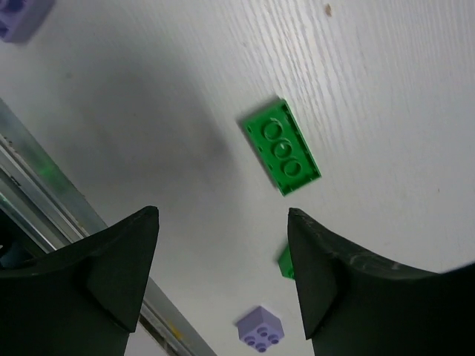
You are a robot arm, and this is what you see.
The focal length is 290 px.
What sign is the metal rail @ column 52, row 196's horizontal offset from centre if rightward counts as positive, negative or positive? Negative
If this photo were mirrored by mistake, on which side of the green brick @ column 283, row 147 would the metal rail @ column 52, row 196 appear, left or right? Right
